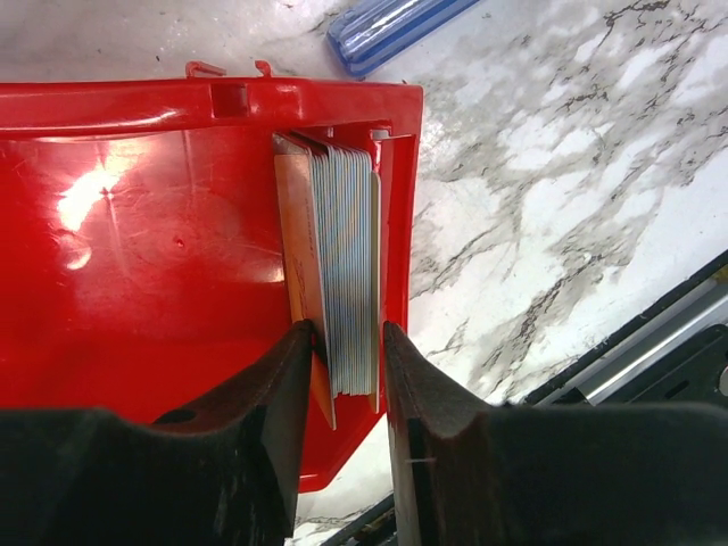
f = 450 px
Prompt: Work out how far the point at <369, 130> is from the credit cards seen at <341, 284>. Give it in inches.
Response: 2 inches

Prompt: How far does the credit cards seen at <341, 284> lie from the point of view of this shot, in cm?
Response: 13 centimeters

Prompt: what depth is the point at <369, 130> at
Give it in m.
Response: 0.13 meters

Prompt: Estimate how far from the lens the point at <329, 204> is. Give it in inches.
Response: 5 inches

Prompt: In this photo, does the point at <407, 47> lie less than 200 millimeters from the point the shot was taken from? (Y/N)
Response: Y

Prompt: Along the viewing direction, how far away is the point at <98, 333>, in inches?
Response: 7 inches

